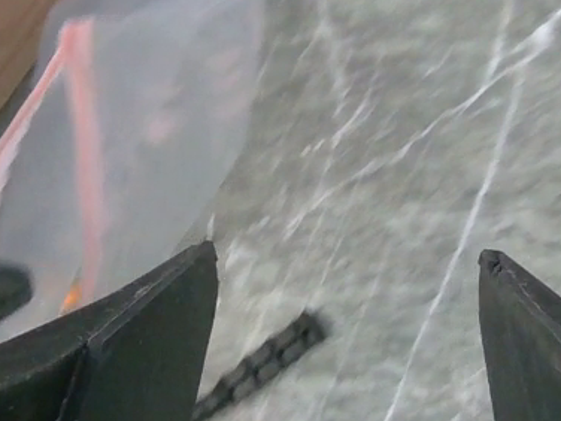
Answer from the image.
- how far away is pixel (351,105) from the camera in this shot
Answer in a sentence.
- It's 444 mm away.
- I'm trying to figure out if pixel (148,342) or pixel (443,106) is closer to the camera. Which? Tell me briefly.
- Looks like pixel (148,342).
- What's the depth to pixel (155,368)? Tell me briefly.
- Depth: 114 mm.
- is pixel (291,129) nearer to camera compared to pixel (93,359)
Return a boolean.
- False
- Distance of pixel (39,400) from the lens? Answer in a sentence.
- It's 77 mm away.
